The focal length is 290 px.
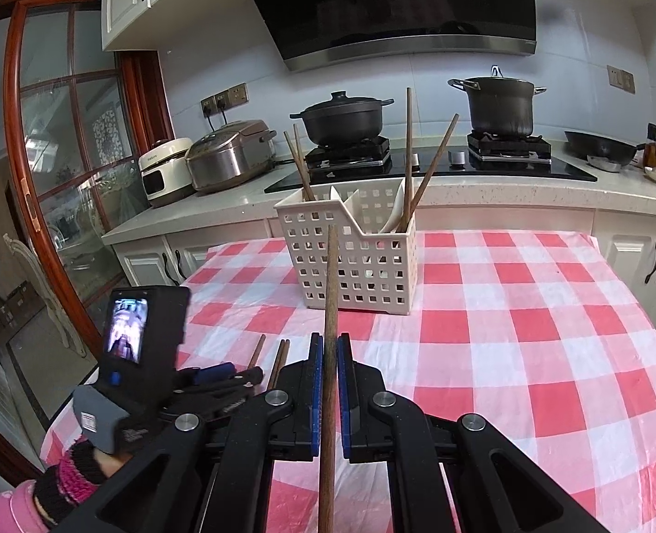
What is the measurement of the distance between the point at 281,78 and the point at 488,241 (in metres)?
1.007

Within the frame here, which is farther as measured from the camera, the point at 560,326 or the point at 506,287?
the point at 506,287

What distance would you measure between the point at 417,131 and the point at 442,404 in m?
0.996

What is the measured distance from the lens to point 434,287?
370 millimetres

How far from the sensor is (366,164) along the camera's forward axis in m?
0.706

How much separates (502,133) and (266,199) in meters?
0.610

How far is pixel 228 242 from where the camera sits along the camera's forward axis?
704 millimetres

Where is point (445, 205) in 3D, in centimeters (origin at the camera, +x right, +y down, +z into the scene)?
(21.8, -11.5, 49.5)

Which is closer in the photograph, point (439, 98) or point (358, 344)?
point (358, 344)

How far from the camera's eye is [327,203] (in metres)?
0.291

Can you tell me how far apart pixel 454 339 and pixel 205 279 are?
464 mm

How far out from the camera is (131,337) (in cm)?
15.4

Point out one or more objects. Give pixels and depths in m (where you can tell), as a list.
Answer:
- pan (604,150)
- white perforated utensil basket (359,259): 0.315 m
- rice cooker (230,153): 0.822 m

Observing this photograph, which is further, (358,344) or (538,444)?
(358,344)

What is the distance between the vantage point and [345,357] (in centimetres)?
10.0

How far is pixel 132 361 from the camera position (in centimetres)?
14.4

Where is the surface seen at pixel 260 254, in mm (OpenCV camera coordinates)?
(-141, -25, 588)

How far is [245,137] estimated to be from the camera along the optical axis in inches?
33.52
